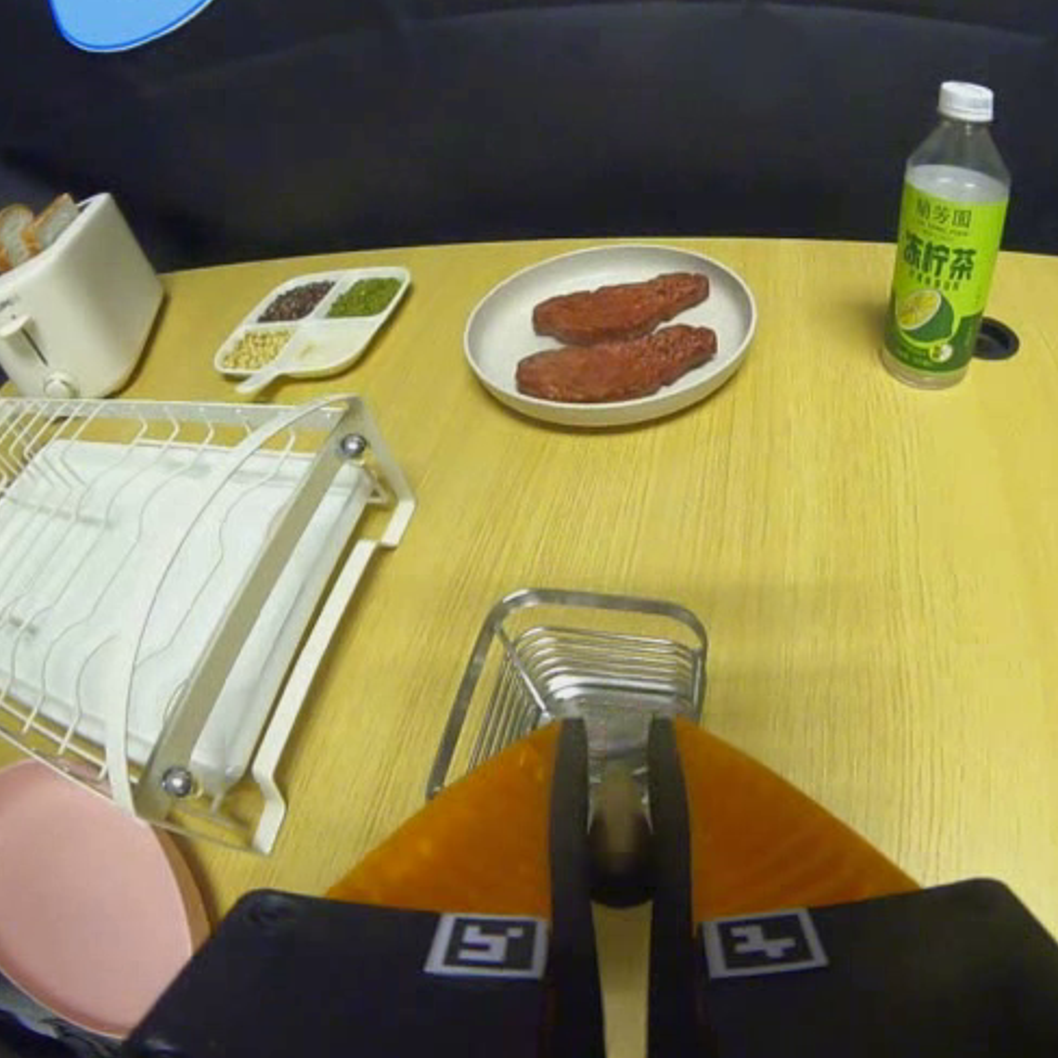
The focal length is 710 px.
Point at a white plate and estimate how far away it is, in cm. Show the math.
Pixel: (612, 263)
Opposite edges: (465, 336), (751, 336)
Span in pixels = 751 - 465 = 286 px
Actual span ≈ 19.6 cm
Depth = focal length * actual span / span in pixels = 710 * 19.6 / 286 = 48.7 cm
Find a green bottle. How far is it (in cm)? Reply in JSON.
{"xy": [959, 183], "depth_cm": 32.0}
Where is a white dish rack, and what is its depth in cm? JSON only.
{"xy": [111, 573], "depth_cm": 35.2}
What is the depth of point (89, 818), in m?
0.23
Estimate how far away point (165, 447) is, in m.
0.43
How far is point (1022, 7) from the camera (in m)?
0.47
